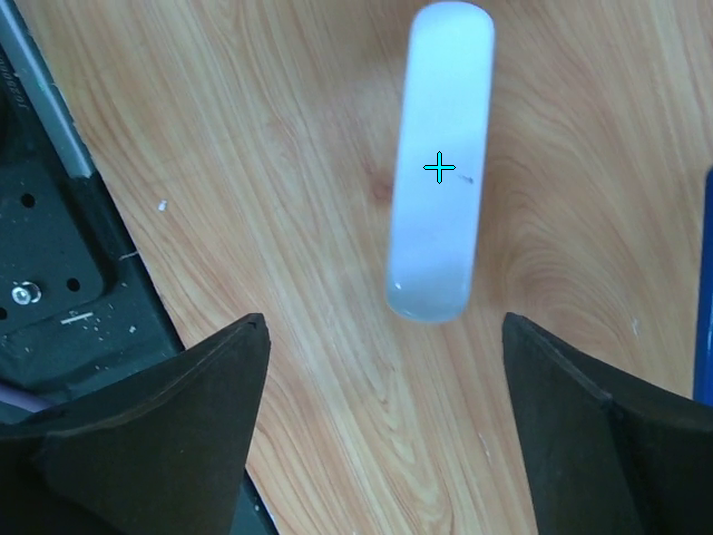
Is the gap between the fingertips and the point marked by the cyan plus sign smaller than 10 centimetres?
Yes

